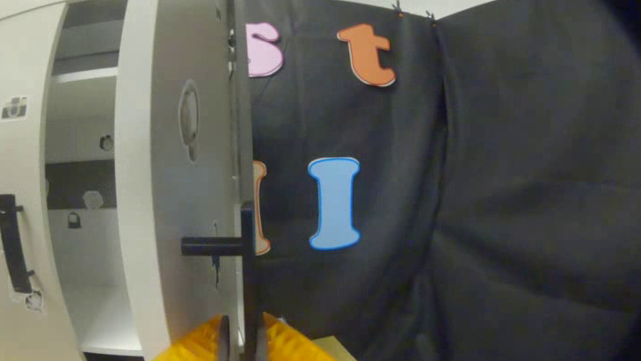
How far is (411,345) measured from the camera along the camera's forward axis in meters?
0.96

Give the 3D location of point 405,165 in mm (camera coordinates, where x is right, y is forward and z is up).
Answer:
(256, 848, 53)

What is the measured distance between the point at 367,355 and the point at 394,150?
2.789 ft

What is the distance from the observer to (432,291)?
34.89 inches

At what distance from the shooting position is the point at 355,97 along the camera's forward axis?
0.85m

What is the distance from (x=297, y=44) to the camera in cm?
82.0

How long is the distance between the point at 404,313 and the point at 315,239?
489 mm

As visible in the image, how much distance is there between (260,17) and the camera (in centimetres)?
79.2

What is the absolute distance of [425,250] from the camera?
0.91 meters

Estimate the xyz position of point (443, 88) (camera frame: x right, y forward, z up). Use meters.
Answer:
(0.424, 0.868, 0.337)

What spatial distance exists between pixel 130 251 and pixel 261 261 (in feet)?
2.43

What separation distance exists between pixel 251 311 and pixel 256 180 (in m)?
0.69

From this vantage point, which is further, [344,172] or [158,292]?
[344,172]

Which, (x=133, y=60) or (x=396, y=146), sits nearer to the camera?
(x=133, y=60)

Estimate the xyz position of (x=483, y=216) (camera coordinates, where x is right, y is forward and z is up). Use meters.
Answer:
(0.464, 0.721, -0.102)

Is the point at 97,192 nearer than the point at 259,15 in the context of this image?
Yes

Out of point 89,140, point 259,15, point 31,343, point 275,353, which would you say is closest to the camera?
point 275,353

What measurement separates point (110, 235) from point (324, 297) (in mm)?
653

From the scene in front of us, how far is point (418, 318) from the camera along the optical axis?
0.94 m

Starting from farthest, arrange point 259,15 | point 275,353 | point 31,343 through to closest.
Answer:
point 259,15, point 31,343, point 275,353

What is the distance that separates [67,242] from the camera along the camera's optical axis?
470mm

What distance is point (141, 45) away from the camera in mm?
96

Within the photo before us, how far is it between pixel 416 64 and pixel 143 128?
37.59 inches
